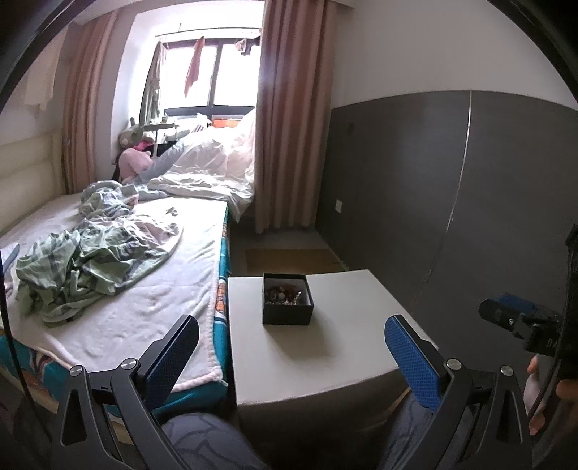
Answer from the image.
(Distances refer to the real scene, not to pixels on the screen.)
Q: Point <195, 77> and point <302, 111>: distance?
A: Estimated: 1202 millimeters.
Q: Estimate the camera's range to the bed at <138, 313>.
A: It's 406 millimeters away.
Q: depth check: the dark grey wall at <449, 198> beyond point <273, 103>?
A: No.
